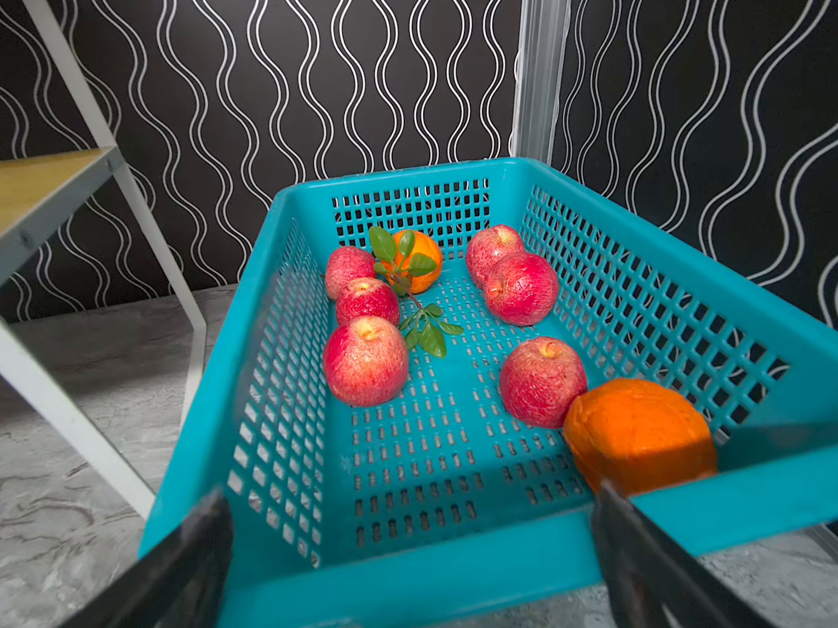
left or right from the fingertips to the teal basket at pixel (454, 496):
right
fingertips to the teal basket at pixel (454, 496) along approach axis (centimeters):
7.5
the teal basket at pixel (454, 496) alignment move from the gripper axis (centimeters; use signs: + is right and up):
[2.3, -9.2]
